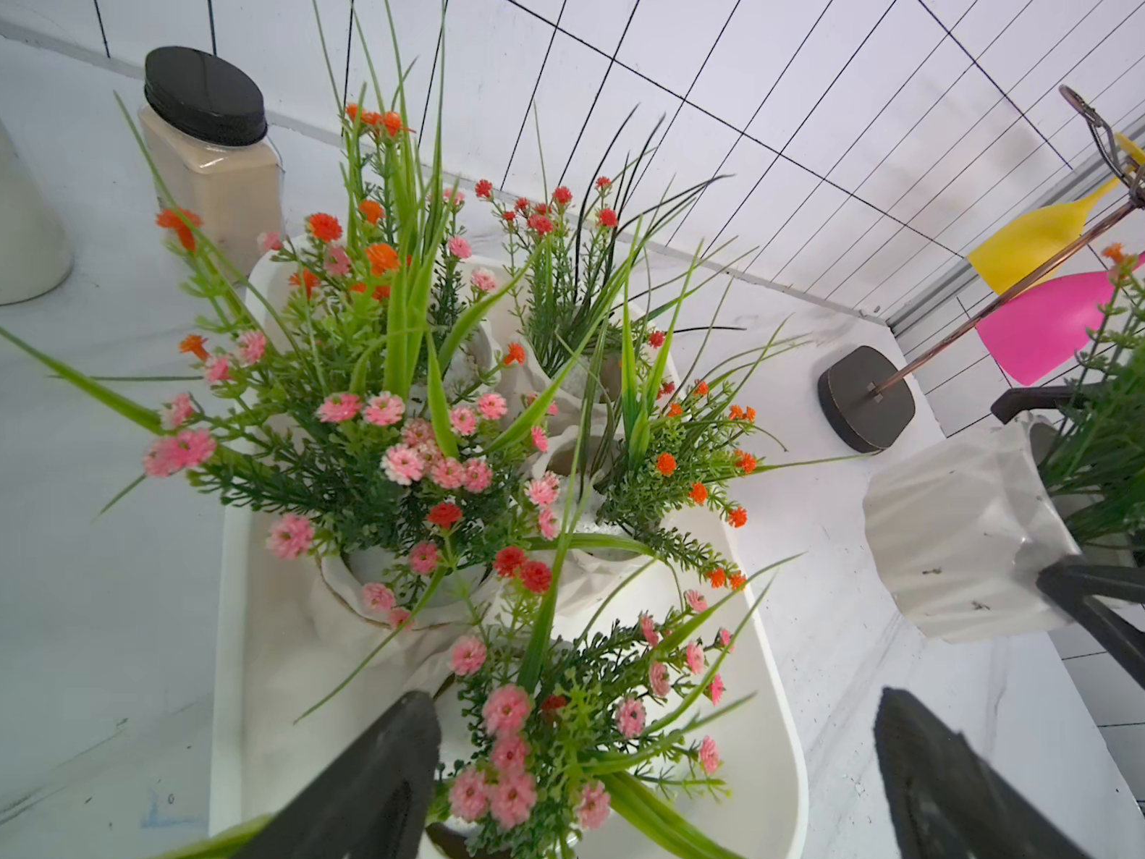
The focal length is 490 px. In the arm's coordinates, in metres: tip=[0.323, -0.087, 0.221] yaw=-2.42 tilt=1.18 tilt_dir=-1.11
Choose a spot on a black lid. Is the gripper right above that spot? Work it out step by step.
Black lid: at (200, 92)
Going straight down, the gripper lands at: (538, 741)
Gap right in the image ≈ -0.178 m
Gap up in the image ≈ 0.227 m
Image right, in the arm's axes = (cos(yaw), sin(yaw)) = (cos(-2.42), sin(-2.42)) = (-0.751, -0.661)
Image up, in the arm's axes = (-sin(yaw), cos(yaw)) = (0.661, -0.751)
Move = gap right · image right + gap up · image up = -0.178 · (-0.751, -0.661) + 0.227 · (0.661, -0.751) = (0.284, -0.053) m
Goal = tip + move = (0.323, -0.087) + (0.284, -0.053) = (0.607, -0.140) m
Distance to move = √(0.284² + (-0.053)²) = 0.289 m
Lined up (within 0.02 m)? 0.289 ≥ 0.02, so no
